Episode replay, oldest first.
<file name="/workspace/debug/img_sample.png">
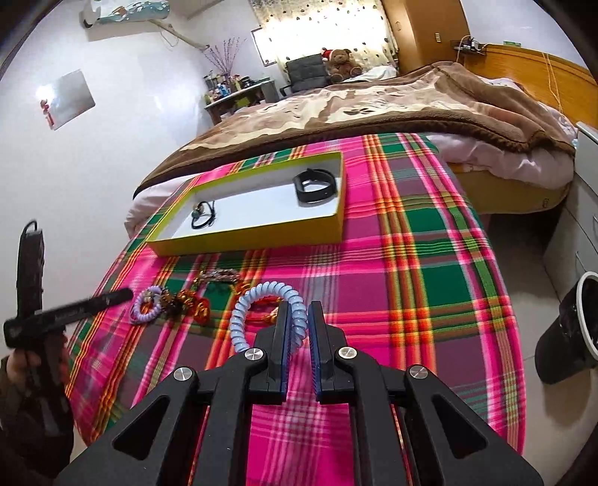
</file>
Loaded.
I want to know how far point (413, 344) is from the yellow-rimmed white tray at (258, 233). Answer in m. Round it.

0.17 meters.

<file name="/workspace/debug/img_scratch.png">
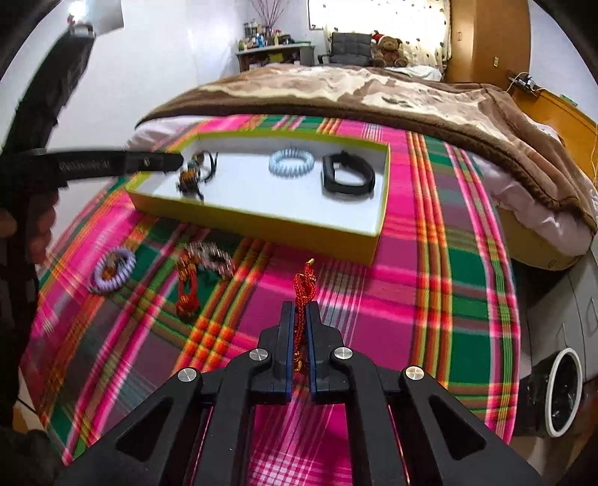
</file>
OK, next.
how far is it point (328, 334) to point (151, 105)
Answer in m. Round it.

1.84 meters.

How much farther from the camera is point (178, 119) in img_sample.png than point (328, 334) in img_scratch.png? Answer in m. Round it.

1.63 meters.

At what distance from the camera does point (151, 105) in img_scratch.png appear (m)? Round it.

1.15 meters.

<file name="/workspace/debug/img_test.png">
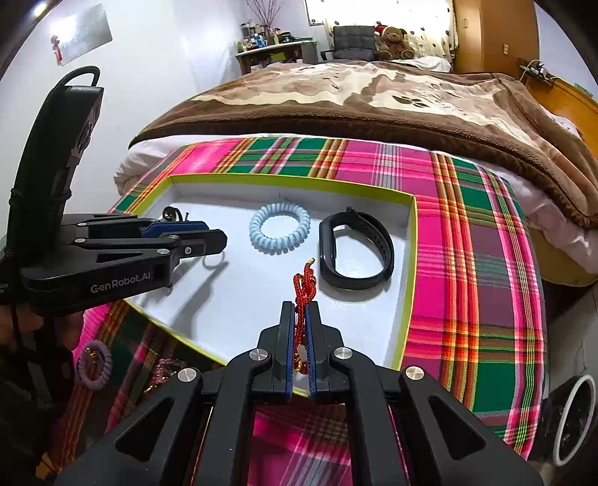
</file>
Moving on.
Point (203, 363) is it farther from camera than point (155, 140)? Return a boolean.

False

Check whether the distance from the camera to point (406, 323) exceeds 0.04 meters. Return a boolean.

True

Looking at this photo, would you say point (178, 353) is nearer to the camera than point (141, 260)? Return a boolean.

False

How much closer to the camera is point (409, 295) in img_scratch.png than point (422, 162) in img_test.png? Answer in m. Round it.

0.09 meters.

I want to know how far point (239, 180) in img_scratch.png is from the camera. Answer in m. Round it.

0.24 meters.

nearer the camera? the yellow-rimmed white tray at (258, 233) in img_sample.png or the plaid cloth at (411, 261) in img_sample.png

The plaid cloth.

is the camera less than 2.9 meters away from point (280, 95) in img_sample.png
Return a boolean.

True

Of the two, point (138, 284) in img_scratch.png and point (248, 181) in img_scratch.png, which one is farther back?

Point (248, 181) in img_scratch.png.

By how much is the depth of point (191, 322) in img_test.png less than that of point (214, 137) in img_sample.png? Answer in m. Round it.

0.79 meters.

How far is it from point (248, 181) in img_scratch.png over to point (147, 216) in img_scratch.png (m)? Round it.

0.13 meters.

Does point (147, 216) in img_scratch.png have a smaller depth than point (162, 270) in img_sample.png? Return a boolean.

True

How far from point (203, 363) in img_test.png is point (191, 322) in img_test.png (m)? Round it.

0.03 meters.

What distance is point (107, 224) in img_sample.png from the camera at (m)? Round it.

1.15 meters.

